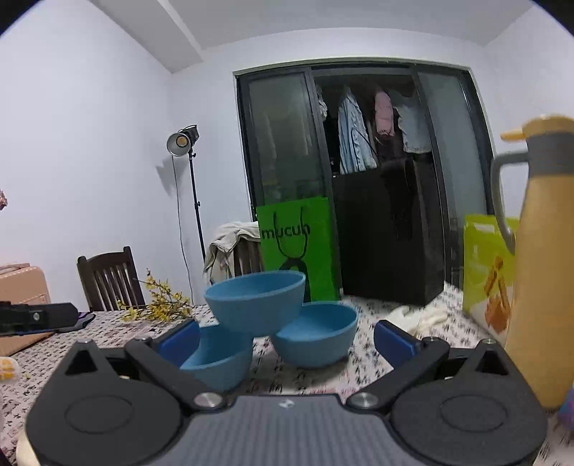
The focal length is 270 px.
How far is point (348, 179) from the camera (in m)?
0.65
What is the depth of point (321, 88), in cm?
233.6
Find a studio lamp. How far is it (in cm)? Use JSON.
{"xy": [180, 143], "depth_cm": 171.3}
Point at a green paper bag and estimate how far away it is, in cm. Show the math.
Pixel: (296, 232)
Edges: (262, 255), (333, 247)
Span in pixels = sqrt((333 - 262)^2 + (255 - 247)^2) = 71 px
Actual span: about 18.5 cm
Distance from the camera = focal length * actual span / span in pixels = 270 * 18.5 / 71 = 70.4 cm
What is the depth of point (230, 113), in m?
1.99
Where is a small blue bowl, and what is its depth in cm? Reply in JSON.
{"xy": [296, 345], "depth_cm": 35.4}
